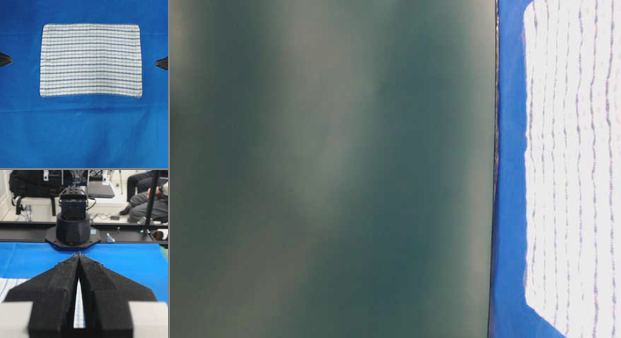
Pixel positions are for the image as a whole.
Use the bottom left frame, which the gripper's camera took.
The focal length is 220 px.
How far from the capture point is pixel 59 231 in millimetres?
790

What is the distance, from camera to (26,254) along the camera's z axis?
30.82 inches

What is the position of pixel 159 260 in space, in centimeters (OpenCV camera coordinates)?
(25.6, 2.2, 77.5)

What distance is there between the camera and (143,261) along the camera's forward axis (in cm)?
76.5

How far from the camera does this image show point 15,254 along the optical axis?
0.78 m

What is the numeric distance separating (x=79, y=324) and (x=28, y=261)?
326 millimetres

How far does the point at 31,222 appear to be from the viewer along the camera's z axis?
3.180 ft

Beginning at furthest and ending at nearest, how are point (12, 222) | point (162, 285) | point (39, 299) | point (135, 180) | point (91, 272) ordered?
point (135, 180) → point (12, 222) → point (162, 285) → point (91, 272) → point (39, 299)

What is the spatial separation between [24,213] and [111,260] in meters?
1.39

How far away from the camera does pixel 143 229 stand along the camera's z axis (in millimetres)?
995

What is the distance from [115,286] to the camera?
87mm

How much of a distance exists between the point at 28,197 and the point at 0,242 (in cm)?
115.1

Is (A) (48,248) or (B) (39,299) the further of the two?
(A) (48,248)

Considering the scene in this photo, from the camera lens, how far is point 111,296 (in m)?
0.08

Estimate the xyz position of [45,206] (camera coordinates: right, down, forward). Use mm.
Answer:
(-333, -416, 1920)

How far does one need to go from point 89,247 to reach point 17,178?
125.8 centimetres
